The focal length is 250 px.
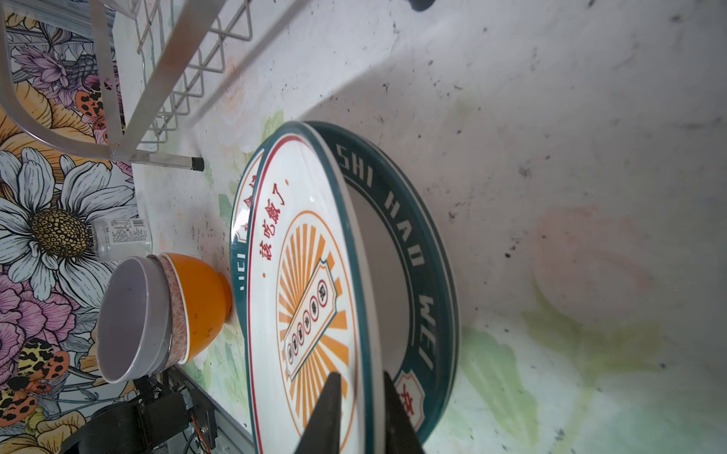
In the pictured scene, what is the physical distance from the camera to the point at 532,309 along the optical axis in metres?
0.108

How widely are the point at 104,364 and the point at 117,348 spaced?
0.018 meters

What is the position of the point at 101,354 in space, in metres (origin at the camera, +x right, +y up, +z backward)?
(-0.268, -0.111, -0.267)

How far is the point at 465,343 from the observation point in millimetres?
127

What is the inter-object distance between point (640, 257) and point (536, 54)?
0.078 meters

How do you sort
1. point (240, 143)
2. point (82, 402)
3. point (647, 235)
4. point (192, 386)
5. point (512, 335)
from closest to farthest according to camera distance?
point (647, 235) < point (512, 335) < point (240, 143) < point (192, 386) < point (82, 402)

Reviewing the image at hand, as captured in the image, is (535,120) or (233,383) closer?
(535,120)

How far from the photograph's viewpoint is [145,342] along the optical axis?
225 mm

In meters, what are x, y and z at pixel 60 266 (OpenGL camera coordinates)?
(-0.652, -0.052, -0.561)

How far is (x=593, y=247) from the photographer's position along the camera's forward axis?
3.68 inches

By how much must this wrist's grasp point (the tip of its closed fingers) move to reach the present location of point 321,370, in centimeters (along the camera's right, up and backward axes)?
(-1.7, -1.2, -3.7)

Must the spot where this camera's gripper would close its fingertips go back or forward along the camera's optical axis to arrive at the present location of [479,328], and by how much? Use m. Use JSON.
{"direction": "forward", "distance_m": 0.028}

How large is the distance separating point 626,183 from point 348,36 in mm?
151

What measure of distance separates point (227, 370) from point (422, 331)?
33.5cm

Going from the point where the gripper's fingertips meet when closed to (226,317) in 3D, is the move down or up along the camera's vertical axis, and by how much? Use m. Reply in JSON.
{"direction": "down", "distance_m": 0.035}

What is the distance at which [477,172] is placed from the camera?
11.5cm

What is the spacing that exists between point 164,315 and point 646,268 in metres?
0.321

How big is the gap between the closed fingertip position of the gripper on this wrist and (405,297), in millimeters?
41

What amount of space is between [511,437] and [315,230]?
0.431 feet

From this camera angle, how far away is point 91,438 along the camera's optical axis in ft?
1.129

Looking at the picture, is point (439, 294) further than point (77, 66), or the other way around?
point (77, 66)

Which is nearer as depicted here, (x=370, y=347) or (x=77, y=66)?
(x=370, y=347)

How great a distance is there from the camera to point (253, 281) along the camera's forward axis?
215mm

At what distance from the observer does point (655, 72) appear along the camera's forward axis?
8.0 cm

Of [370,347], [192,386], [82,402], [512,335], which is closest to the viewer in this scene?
[370,347]

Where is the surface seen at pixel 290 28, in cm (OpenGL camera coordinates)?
(-4.8, 14.5, -18.6)

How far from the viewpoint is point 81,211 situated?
1.923 ft
